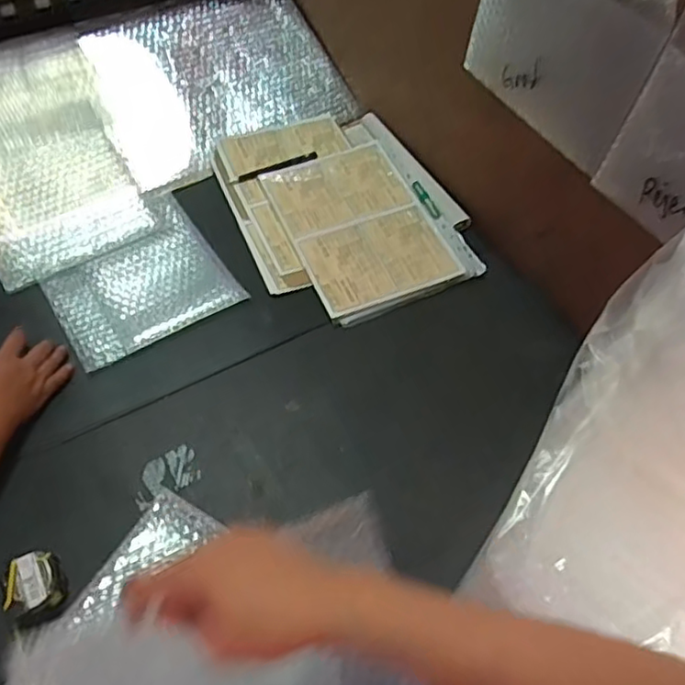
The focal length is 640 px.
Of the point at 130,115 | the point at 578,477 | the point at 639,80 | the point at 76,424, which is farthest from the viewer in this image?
the point at 130,115

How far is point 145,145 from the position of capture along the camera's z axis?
99.6cm

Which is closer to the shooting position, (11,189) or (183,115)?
(11,189)

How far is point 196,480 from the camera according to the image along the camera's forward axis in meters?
0.745

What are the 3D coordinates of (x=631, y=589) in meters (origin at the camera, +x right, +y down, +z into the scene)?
(0.208, 0.178, 0.462)

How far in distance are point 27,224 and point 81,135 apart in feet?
0.535

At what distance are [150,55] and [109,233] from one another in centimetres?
33.7

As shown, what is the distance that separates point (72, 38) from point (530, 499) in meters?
0.977

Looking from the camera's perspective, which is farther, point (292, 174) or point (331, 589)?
point (292, 174)

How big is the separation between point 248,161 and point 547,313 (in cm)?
51.9

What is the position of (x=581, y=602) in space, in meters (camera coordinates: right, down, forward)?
(0.169, 0.184, 0.453)

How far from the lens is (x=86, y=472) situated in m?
0.744

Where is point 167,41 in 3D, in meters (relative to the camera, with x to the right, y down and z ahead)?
(-0.290, -0.498, 1.064)

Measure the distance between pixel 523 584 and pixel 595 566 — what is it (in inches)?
2.26

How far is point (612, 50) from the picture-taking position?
644 millimetres

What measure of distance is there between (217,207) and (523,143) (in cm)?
45.5

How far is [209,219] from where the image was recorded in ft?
3.169

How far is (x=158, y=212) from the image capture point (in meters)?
0.961

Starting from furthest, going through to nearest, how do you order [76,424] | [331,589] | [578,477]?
[76,424] > [578,477] > [331,589]

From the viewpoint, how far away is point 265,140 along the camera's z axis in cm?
105.8

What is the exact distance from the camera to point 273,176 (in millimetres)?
1016

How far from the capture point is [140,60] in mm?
1038

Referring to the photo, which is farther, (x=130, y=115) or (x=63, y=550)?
(x=130, y=115)
